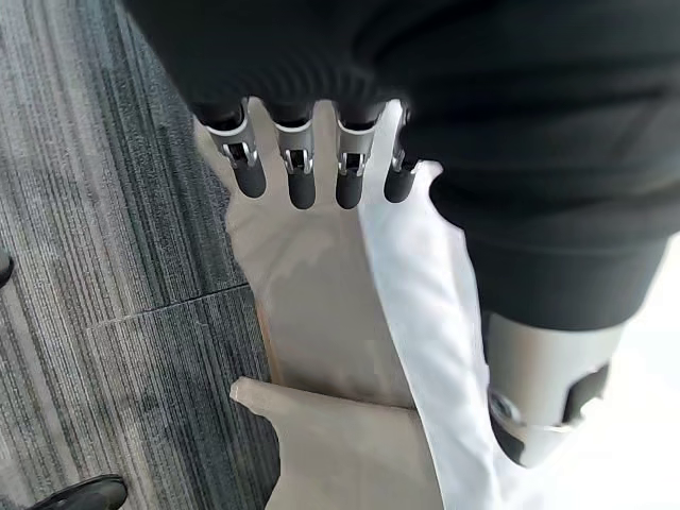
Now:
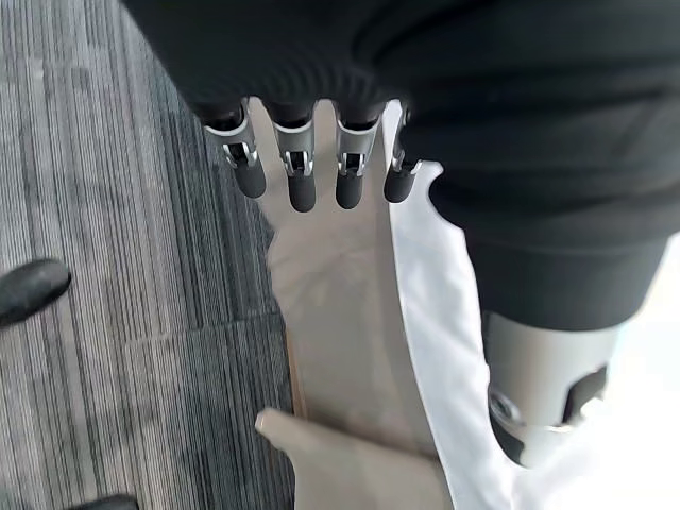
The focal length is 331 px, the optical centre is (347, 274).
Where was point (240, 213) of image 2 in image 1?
[197, 179]
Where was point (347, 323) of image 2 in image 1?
[317, 286]
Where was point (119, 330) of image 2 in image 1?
[77, 314]
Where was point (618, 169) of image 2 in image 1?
on the gripper
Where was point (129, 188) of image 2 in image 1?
[65, 158]
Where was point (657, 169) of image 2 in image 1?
on the gripper
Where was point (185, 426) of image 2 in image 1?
[164, 403]
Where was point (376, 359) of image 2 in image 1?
[349, 320]
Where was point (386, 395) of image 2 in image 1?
[361, 354]
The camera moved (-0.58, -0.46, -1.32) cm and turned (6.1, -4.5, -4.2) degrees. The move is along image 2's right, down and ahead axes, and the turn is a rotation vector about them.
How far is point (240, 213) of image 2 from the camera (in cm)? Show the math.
Match in image 1: (197, 179)
Lens distortion: small
With the camera's turn undone = (197, 179) rotated by (-6.1, 4.5, 4.2) degrees = (236, 209)
Shift in x = 236 - 240 = -4 px, too small to triangulate
Depth by eye: about 78.4 cm
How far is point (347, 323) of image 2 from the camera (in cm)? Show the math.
Match in image 1: (317, 286)
Lens distortion: small
With the camera's turn undone = (317, 286) rotated by (-6.1, 4.5, 4.2) degrees = (341, 320)
Shift in x = 341 - 347 = -6 px, too small to triangulate
Depth by eye: about 30.5 cm
